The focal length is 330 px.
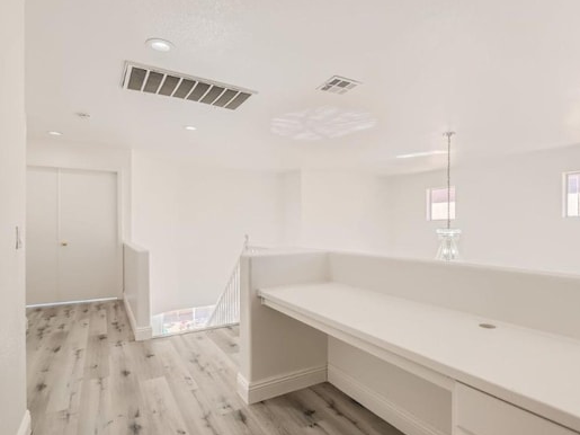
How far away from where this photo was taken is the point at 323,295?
2.17 meters

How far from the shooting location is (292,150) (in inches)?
214

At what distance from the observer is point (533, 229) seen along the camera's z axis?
5481 millimetres

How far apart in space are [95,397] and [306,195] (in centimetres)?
523

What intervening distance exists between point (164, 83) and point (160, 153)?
9.91 feet

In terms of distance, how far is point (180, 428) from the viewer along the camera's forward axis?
6.79ft

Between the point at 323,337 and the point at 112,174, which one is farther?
the point at 112,174

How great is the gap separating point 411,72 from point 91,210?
16.3 feet

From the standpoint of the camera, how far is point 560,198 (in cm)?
514

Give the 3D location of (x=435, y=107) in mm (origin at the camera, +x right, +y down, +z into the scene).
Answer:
(1533, -1153, 3461)

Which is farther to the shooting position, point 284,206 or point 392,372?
point 284,206

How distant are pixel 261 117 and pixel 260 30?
173 cm

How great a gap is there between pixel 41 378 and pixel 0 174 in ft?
6.60

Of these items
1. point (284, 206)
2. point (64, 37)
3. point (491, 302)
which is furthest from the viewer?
point (284, 206)

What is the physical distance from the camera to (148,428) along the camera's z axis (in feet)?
6.81

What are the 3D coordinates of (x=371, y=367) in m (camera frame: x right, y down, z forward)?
(0.55, 1.02, 2.22)

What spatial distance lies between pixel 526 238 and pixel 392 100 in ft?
13.6

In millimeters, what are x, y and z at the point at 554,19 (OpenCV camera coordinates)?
(1558, -1161, 1911)

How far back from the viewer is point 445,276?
1.82 m

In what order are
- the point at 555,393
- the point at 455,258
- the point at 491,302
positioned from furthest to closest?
the point at 455,258
the point at 491,302
the point at 555,393

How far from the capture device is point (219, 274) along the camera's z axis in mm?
6842

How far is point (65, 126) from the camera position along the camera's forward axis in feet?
14.1

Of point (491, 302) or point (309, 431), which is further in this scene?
point (309, 431)
